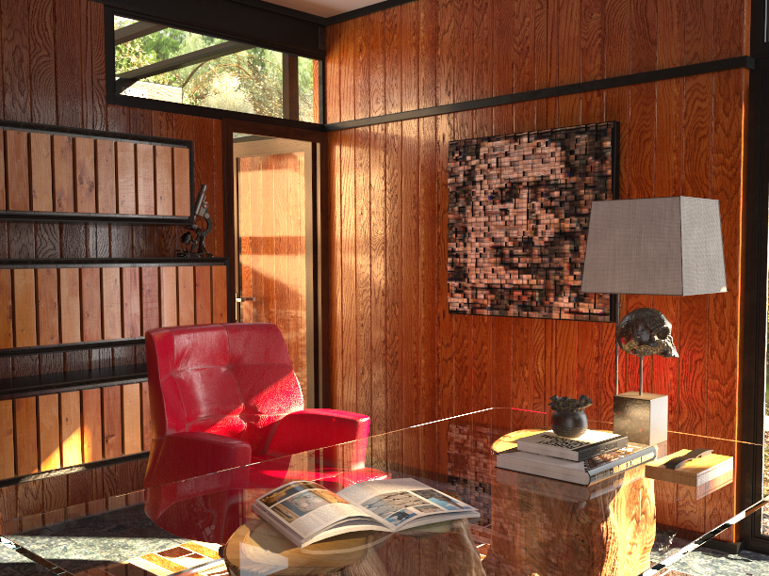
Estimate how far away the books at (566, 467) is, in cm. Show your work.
Opposite edges: (497, 467), (656, 457)
True size ~ 43.5 cm
Size in pixels = sqrt((656 - 497)**2 + (467 - 457)**2) = 159 px
Focal length ~ 840 px
Distance = focal length * true size / size in pixels = 840 * 43.5 / 159 = 229.8 cm
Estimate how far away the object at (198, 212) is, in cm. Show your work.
Opposite edges: (202, 184), (202, 257)
True size ~ 35.1 cm
Size in pixels = 257 - 184 = 73 px
Distance = focal length * true size / size in pixels = 840 * 35.1 / 73 = 403.9 cm
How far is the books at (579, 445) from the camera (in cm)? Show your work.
Opposite edges: (517, 448), (627, 442)
True size ~ 30.3 cm
Size in pixels = sqrt((627 - 517)**2 + (448 - 442)**2) = 110 px
Distance = focal length * true size / size in pixels = 840 * 30.3 / 110 = 231.4 cm
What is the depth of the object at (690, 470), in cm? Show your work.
Opposite edges: (651, 461), (725, 473)
True size ~ 19.6 cm
Size in pixels = sqrt((725 - 651)**2 + (473 - 461)**2) = 75 px
Distance = focal length * true size / size in pixels = 840 * 19.6 / 75 = 219.5 cm
